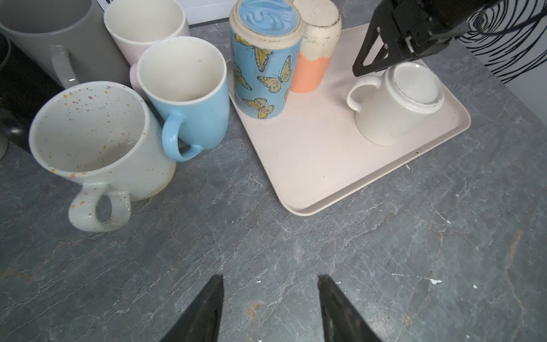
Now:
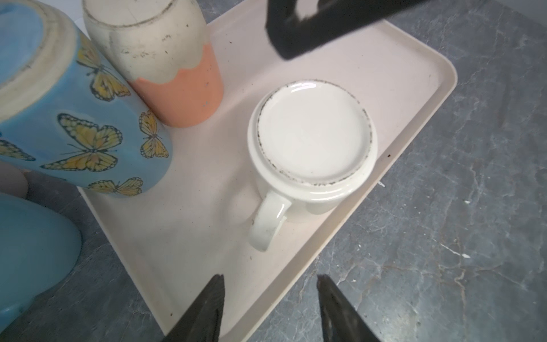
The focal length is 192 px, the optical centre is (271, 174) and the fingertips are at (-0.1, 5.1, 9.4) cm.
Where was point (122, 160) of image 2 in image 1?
[280, 92]
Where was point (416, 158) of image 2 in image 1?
[432, 161]
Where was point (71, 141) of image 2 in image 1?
[280, 69]
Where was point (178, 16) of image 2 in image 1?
[336, 29]
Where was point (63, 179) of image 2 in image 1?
[250, 89]
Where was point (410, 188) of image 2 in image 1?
[425, 175]
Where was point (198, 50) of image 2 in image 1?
[333, 50]
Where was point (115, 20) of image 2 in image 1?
[309, 20]
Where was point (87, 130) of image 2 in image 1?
[287, 67]
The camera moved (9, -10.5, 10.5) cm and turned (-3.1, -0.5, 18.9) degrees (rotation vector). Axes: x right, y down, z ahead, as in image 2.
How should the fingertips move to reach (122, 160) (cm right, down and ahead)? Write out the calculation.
Same point in image 1: (280, 92)
Lens distortion: small
Corrected for the turn = (280, 92) rotated by (3.1, 0.5, -18.9) degrees = (252, 81)
Disparity in x = 252 − 122 = 130 px
Pixels from centre = 252 − 271 = -19 px
Depth = (focal length × move right − pixels from centre × move ahead) ÷ disparity = (192 × 9 − (-19) × 10.5) ÷ 130 = (1728 − (-199.5)) ÷ 130 = 1927.5 ÷ 130 = 14.8 cm
Right of the camera = (x − centre x) × depth ÷ focal length = (122 − 271) × 14.8 ÷ 192 = -11.5 cm
Down from the camera = (y − centre y) × depth ÷ focal length = (160 − 174) × 14.8 ÷ 192 = -1.1 cm
Offset = (right, down, depth) − fingertips = (-11.5, -1.1, 14.8) − (-0.1, 5.1, 9.4) = (-11.4, -6.2, 5.4) cm
Between the fingers? no
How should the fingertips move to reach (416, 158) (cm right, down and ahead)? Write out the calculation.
Same point in image 1: (432, 161)
Lens distortion: small
Corrected for the turn = (432, 161) rotated by (3.1, 0.5, -18.9) degrees = (422, 98)
Disparity in y = 98 − 158 = -60 px
Pixels from centre = 98 − 174 = -76 px
Depth = (focal length × move down − pixels from centre × move ahead) ÷ disparity = (192 × (-10.5) − (-76) × 10.5) ÷ (-60) = (-2016 − (-798)) ÷ (-60) = -1218 ÷ (-60) = 20.3 cm
Right of the camera ≈ 15.4 cm
Down from the camera ≈ -1.5 cm
Offset = (right, down, depth) − fingertips = (15.4, -1.5, 20.3) − (-0.1, 5.1, 9.4) = (15.5, -6.6, 10.9) cm
Between the fingers? no
